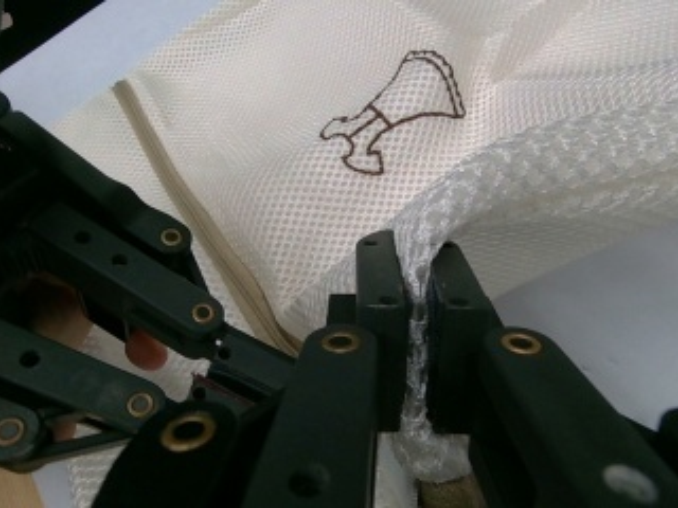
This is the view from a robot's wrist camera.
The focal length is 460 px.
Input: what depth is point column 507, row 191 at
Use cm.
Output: around 10.7 centimeters
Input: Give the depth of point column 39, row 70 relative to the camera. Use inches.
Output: around 15.0 inches
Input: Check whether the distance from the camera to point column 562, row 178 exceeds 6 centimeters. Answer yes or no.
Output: yes
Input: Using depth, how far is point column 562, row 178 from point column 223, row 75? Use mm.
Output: around 259 millimeters
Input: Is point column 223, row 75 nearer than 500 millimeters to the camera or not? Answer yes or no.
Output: yes
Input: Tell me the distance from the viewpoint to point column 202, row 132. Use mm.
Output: around 286 millimeters
